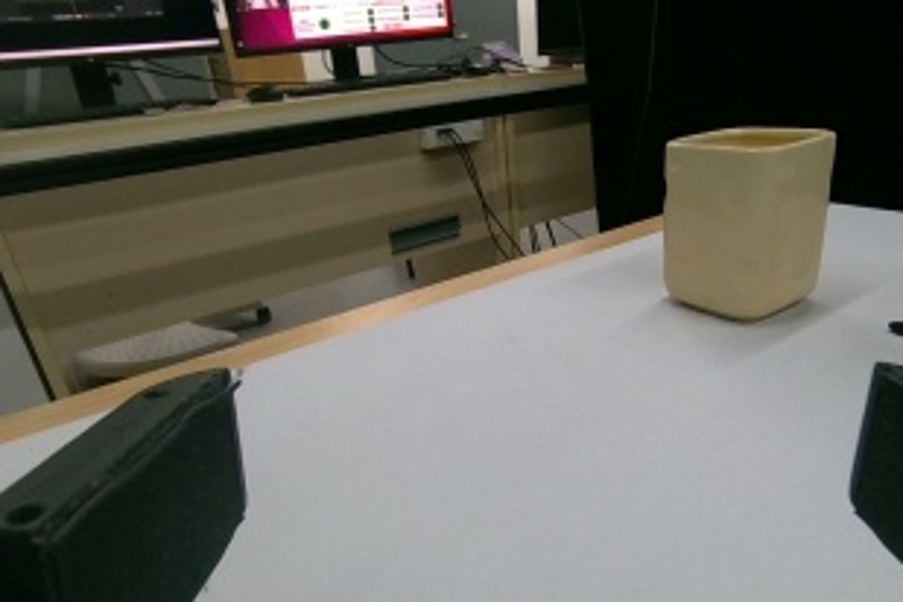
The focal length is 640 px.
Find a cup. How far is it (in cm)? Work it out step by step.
Location: (749, 176)
Edges: (664, 225), (825, 225)
Size in pixels = 825 − 664 = 161 px
Physical size ≈ 9.8 cm
Distance from the camera = focal length × physical size ÷ size in pixels = 640 × 9.8 ÷ 161 = 39.0 cm
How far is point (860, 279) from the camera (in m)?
0.46
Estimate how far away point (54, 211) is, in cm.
118.2
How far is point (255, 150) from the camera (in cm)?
104.9
